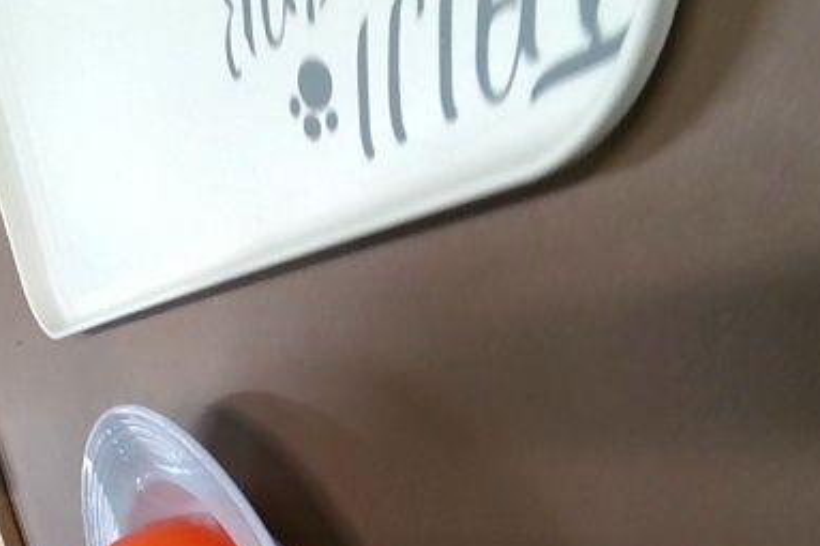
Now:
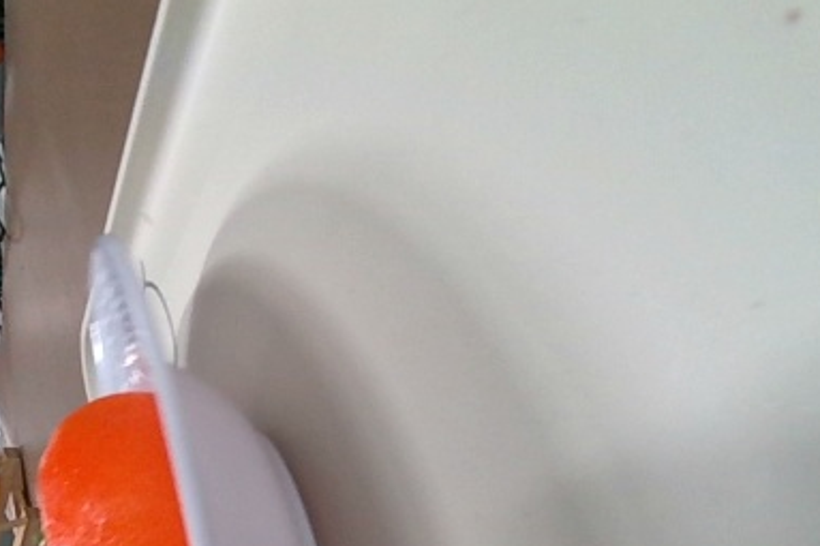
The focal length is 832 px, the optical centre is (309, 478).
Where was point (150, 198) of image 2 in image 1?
out of view
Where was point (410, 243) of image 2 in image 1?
out of view
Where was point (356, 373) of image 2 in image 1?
out of view
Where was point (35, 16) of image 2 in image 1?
out of view
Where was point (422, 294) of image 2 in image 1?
out of view
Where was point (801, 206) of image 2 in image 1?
out of view
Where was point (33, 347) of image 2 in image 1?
out of view
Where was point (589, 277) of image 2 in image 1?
out of view
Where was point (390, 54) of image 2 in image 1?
out of view
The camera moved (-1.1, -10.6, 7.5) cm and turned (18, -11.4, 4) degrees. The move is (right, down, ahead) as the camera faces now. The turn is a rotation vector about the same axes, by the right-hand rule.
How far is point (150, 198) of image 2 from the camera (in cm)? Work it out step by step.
In image 1: out of view, so can't triangulate
Depth ≈ 29.0 cm
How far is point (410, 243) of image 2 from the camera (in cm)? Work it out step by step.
In image 1: out of view, so can't triangulate
Depth ≈ 15.8 cm
